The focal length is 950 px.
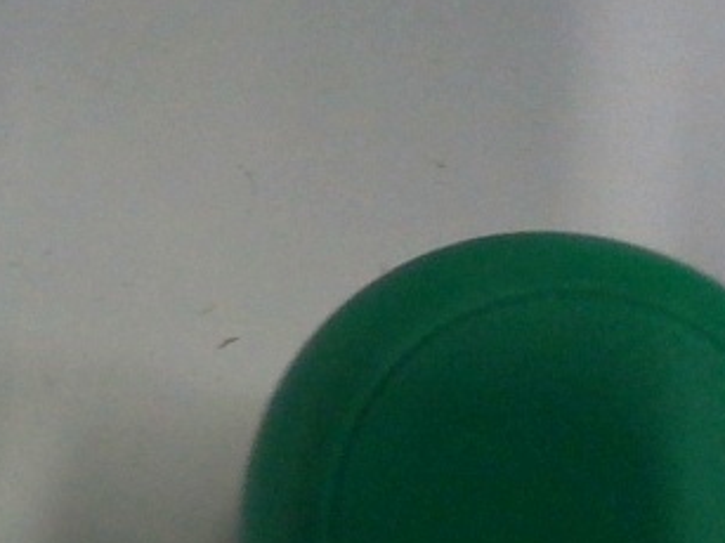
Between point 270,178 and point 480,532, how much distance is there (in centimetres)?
8.2

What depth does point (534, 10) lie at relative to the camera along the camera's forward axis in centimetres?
15.3

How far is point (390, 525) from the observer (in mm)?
63

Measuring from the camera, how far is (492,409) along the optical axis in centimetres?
6.7

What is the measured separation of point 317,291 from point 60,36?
55 millimetres

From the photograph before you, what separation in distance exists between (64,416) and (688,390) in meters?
0.082

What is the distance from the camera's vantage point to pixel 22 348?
0.124 m

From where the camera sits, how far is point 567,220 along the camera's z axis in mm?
142

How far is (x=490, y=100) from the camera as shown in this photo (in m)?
0.147

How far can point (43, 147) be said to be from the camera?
0.438ft

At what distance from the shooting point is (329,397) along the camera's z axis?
0.066 m

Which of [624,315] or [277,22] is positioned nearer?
[624,315]

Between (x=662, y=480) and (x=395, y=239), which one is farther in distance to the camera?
(x=395, y=239)

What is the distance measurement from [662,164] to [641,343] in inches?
3.32

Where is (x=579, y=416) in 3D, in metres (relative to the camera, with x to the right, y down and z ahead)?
(0.015, 0.010, 0.068)

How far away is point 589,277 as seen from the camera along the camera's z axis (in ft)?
0.225

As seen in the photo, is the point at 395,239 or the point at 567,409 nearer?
the point at 567,409

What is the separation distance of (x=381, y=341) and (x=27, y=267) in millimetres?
78

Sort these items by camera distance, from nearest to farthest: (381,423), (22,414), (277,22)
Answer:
(381,423)
(22,414)
(277,22)

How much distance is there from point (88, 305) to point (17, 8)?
0.049 m

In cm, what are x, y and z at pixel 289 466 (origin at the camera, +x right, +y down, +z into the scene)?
(-0.5, 1.4, 6.5)

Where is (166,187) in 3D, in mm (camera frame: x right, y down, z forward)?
(-28, -12, 134)

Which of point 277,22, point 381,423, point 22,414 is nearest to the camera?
point 381,423
